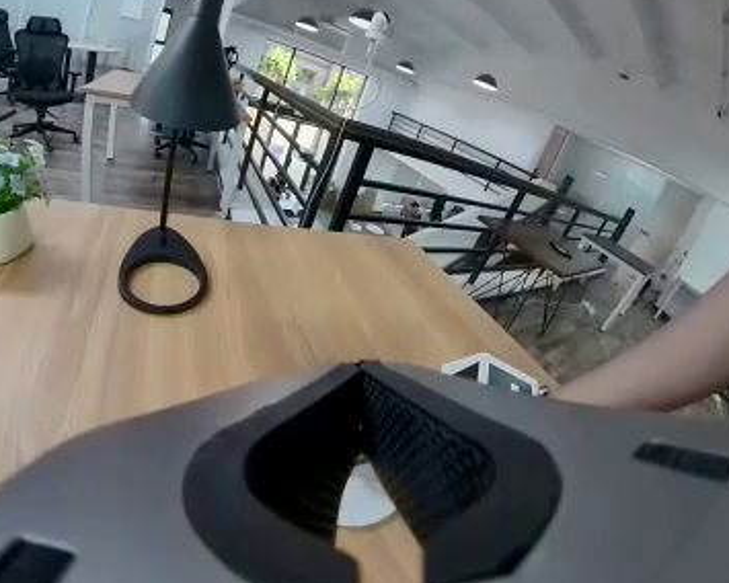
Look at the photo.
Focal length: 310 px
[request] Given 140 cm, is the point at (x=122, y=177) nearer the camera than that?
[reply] No
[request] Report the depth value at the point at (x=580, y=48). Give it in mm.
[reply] It's about 3340 mm away.
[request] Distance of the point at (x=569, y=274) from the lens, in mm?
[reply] Around 1545 mm.
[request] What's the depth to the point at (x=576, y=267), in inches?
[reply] Somewhere near 65.4 in.
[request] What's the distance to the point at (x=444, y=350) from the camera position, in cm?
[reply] Looks like 60.3 cm.
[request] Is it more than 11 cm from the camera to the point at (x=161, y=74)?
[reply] Yes
